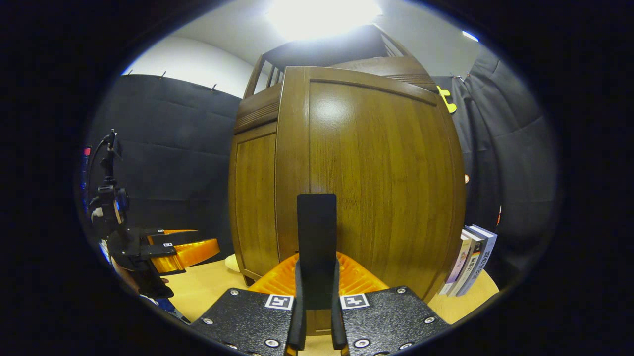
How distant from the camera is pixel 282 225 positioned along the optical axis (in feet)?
0.519

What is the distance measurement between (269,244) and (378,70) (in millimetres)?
512

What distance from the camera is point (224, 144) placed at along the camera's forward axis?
1.119 m

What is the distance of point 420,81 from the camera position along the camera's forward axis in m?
0.201

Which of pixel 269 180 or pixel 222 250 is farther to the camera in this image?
pixel 222 250

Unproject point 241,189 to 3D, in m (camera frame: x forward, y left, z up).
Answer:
(0.381, 0.198, -0.021)

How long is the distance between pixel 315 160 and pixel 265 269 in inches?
14.31

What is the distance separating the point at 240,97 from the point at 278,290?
181.5 centimetres

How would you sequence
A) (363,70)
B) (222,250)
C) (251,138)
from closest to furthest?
1. (363,70)
2. (251,138)
3. (222,250)

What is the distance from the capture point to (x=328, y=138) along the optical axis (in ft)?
0.560

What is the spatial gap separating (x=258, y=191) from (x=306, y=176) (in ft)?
0.756

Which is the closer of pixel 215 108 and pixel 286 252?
pixel 286 252

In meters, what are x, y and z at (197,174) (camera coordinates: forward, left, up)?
(0.937, 0.896, 0.065)

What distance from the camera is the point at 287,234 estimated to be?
157 mm

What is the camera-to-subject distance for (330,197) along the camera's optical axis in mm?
112

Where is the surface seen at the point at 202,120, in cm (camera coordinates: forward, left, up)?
(96.1, 95.6, 57.3)

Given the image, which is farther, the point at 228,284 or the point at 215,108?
the point at 215,108

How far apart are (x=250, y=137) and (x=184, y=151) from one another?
3.110ft

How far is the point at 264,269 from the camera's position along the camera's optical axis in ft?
1.128

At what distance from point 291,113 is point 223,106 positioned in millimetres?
1450

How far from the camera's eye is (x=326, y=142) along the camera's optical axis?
17.0cm

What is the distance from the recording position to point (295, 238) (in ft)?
0.514

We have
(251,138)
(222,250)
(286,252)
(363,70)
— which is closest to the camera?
(286,252)
